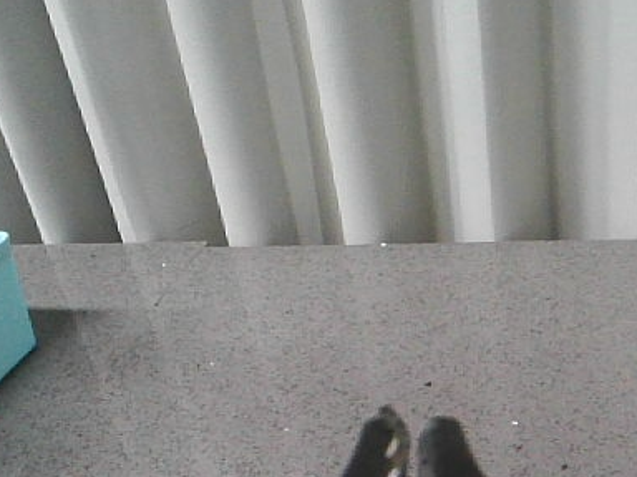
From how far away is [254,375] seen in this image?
62.3 cm

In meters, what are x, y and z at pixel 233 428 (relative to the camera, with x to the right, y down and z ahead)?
(-0.059, 0.132, 0.572)

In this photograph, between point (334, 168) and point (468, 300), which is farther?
point (334, 168)

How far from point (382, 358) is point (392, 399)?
0.166 feet

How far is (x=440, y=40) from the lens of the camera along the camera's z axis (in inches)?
26.55

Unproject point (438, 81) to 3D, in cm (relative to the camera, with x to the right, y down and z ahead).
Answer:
(10.4, -13.5, 69.6)

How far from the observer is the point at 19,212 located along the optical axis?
89.4 cm

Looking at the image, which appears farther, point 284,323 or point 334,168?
point 334,168

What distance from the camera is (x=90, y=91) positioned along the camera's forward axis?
2.585ft

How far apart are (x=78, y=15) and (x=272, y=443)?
427mm

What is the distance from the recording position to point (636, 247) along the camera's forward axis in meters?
0.678

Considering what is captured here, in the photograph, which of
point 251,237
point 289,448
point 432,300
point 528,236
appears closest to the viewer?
point 289,448

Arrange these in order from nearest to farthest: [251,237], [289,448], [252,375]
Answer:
[289,448] < [252,375] < [251,237]

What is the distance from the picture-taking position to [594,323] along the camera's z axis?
23.40 inches

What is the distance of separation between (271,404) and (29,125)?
0.396m

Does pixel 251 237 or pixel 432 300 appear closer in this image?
pixel 432 300

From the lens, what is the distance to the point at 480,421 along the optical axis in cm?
52.5

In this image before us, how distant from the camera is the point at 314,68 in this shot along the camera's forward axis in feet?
2.407

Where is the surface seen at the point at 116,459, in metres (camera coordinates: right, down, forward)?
(-0.135, 0.150, 0.567)

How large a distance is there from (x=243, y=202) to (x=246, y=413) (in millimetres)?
277

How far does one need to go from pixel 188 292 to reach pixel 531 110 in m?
0.347

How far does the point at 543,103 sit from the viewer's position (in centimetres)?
68.5

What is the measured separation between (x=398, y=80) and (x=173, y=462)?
36.9 cm
